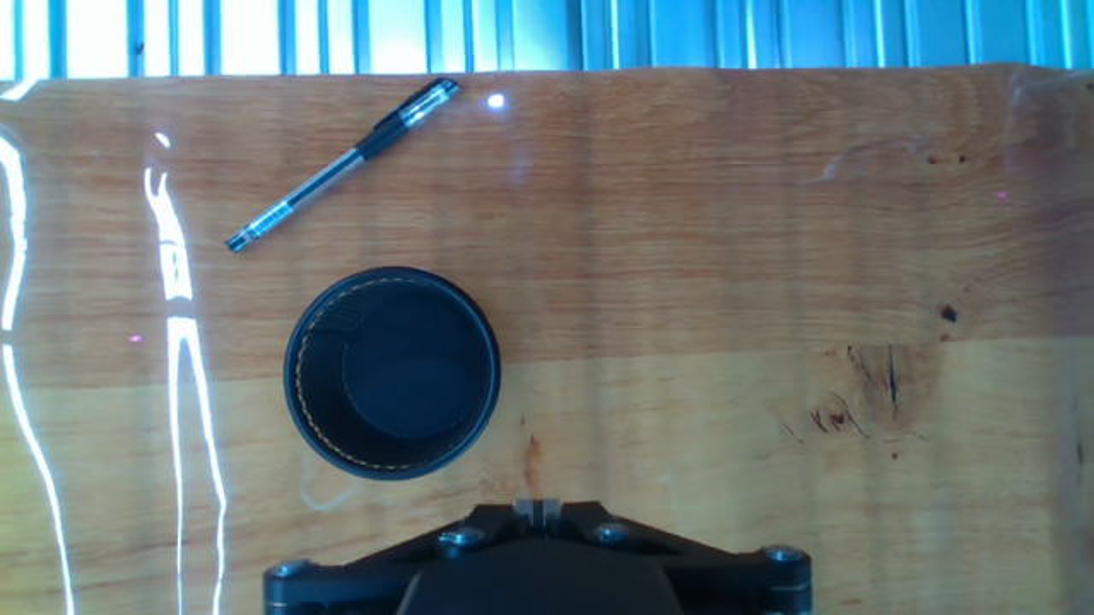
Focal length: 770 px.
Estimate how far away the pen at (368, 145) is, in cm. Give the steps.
True size ≈ 14.7 cm
Edges: (233, 251), (452, 81)
Size in the image = √((452 − 233)² + (251 − 81)²) = 277 px
Distance = focal length × true size / size in the image = 770 × 14.7 / 277 = 40.9 cm
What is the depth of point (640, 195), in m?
0.433
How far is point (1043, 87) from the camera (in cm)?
46.1
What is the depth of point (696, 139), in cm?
43.6
